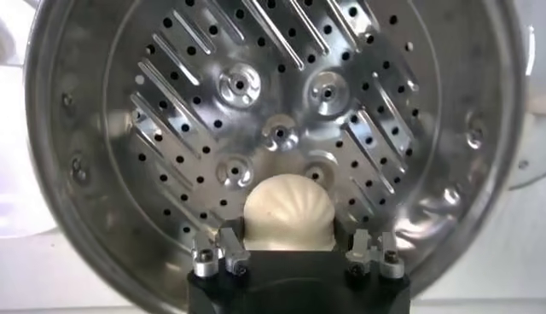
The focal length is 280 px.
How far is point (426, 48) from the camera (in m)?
0.223
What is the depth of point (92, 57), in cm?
18.7
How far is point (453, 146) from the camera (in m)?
0.224
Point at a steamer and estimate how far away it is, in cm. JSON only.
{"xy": [401, 213], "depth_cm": 26.3}
